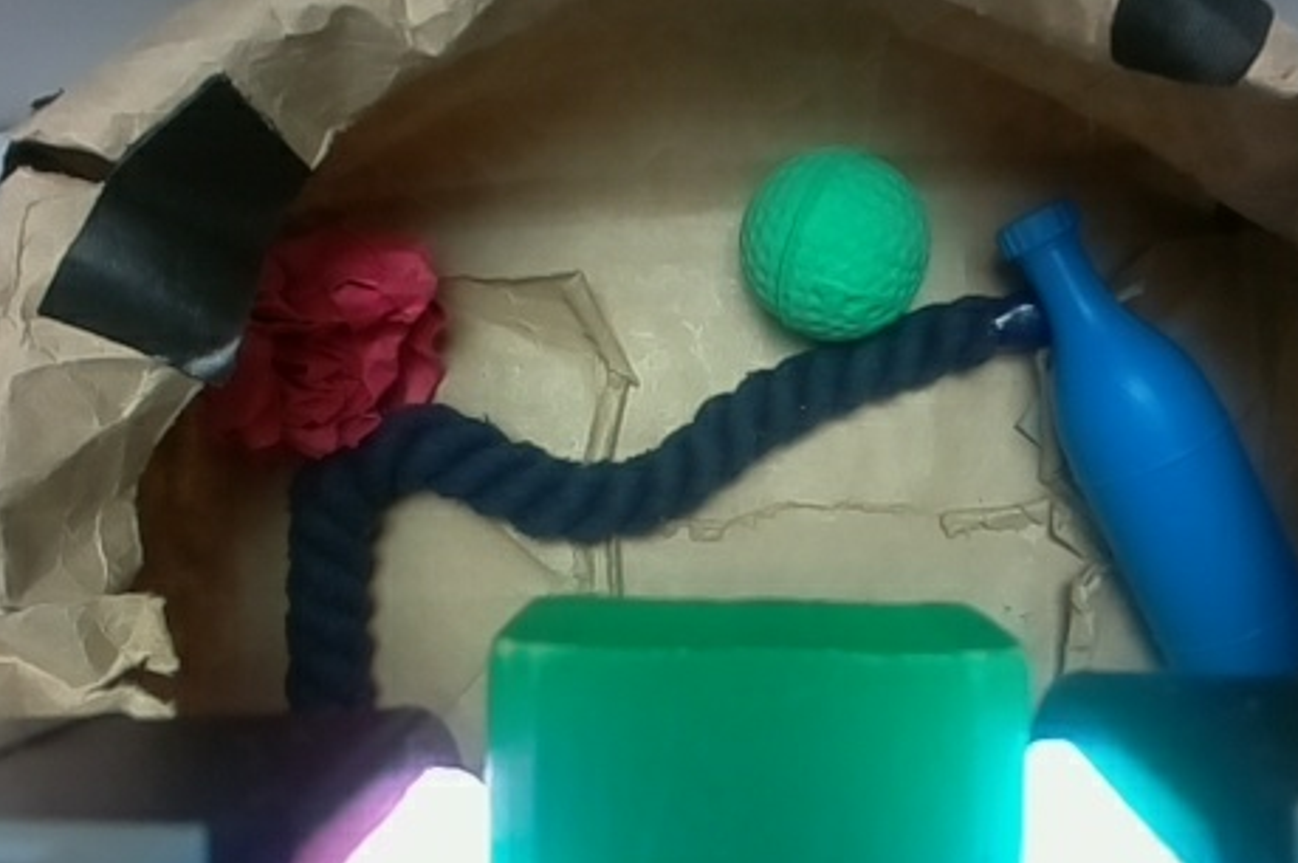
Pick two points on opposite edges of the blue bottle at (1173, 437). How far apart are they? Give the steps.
Actual size ≈ 3.3 cm
Endpoints: (1079, 483), (1226, 412)
Size in the image = √((1226 − 1079)² + (483 − 412)²) = 163 px
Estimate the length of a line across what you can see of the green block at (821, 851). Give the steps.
Actual size ≈ 3.9 cm
Endpoints: (494, 849), (1016, 853)
Size in the image = √((1016 − 494)² + (853 − 849)²) = 522 px
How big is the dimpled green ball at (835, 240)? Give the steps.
Actual size ≈ 3.9 cm
Endpoints: (835, 150), (835, 339)
Size in the image = 339 − 150 = 189 px
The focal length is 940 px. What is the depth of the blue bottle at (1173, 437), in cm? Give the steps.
Depth = focal length × actual size ÷ size in the image = 940 × 3.3 ÷ 163 = 19.0 cm
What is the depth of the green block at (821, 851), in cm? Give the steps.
Depth = focal length × actual size ÷ size in the image = 940 × 3.9 ÷ 522 = 7.0 cm
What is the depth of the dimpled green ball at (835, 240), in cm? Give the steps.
Depth = focal length × actual size ÷ size in the image = 940 × 3.9 ÷ 189 = 19.4 cm
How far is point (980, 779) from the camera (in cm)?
6.8
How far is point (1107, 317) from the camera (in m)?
0.192
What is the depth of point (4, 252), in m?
0.114
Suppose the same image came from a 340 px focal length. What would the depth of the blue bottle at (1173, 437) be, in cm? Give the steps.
Depth = focal length × actual size ÷ size in the image = 340 × 3.3 ÷ 163 = 6.9 cm
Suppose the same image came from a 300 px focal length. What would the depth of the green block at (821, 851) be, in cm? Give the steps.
Depth = focal length × actual size ÷ size in the image = 300 × 3.9 ÷ 522 = 2.2 cm
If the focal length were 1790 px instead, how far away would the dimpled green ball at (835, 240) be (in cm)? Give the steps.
Depth = focal length × actual size ÷ size in the image = 1790 × 3.9 ÷ 189 = 36.9 cm
